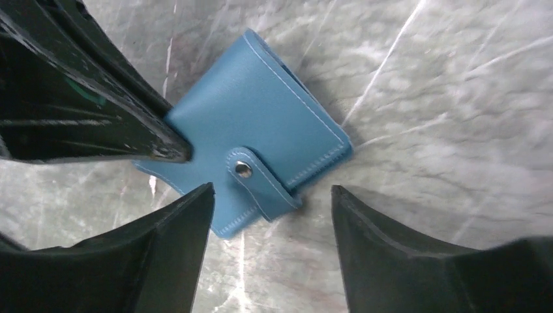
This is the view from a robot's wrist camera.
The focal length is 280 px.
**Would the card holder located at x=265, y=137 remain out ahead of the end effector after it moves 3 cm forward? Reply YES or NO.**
NO

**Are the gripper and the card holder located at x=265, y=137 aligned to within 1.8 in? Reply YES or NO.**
YES

